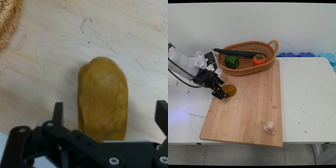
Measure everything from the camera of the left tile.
Find the distance between the potato at [103, 97] and the camera. Report lengths in cm.
It's 18.8cm away.

depth from camera for pixel [146, 77]
Report lengths in cm.
Roughly 24.6cm from the viewpoint.

For pixel [97, 29] and pixel [72, 151], which is farther from the camera?
I'd go with pixel [97, 29].

Can you measure the potato at [103, 97] to pixel [141, 82] in cm?
Straight line: 7.6cm.

Tell me the distance between the camera and pixel [9, 144]. Report lengths in cm.
Somewhere near 11.2cm.

From the camera, how far is pixel [141, 82] in cm?
About 24.4cm.

Give me the depth of pixel [145, 41]. Report lengths in cm.
I'd estimate 25.6cm.

